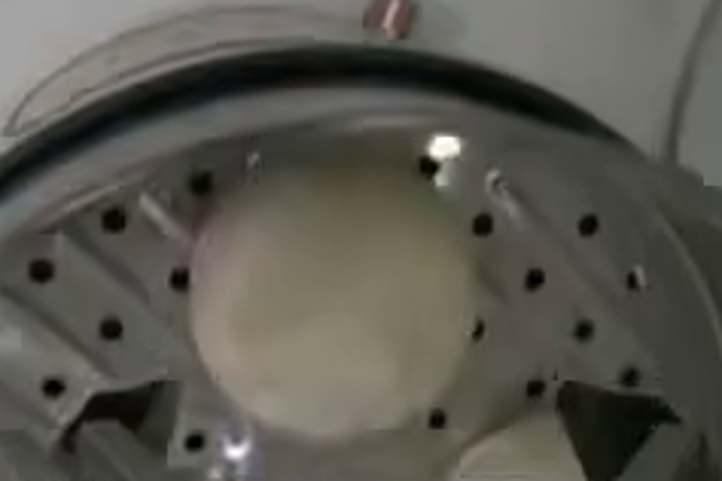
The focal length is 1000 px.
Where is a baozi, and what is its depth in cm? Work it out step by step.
Position in the image: (321, 330)
Edge pixels: (190, 301), (473, 301)
Span in pixels = 473 - 190 = 283 px
True span ~ 7.2 cm
Depth = focal length * true span / span in pixels = 1000 * 7.2 / 283 = 25.4 cm
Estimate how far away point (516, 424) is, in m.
0.31
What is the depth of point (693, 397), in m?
0.32
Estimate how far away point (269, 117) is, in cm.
20.9
